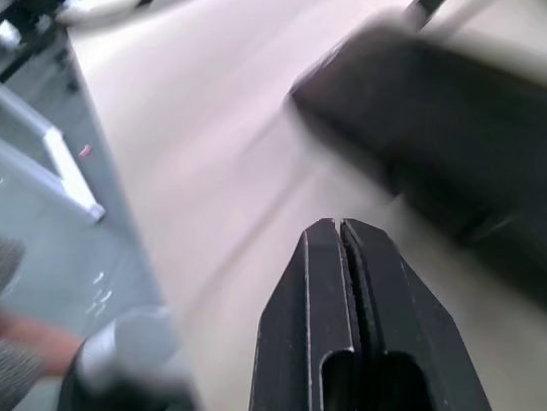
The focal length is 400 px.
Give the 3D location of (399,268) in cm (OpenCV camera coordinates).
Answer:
(2.2, 1.1, 6.9)

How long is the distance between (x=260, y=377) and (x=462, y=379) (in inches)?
1.13

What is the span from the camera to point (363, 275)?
0.224ft

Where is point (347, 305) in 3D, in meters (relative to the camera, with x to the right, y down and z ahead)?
(0.012, 0.016, 0.063)

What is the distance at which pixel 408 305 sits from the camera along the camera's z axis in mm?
63

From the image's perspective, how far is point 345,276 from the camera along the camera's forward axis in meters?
0.068

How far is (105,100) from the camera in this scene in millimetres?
336

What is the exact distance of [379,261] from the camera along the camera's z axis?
71 millimetres

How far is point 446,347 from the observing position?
5.8 cm

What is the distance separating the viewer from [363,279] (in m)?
0.068

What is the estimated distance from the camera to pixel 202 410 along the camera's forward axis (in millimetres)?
153

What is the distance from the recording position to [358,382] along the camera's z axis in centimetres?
6.0

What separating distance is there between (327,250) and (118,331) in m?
0.419

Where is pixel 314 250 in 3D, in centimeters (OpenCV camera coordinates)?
(0.8, 0.8, 7.4)
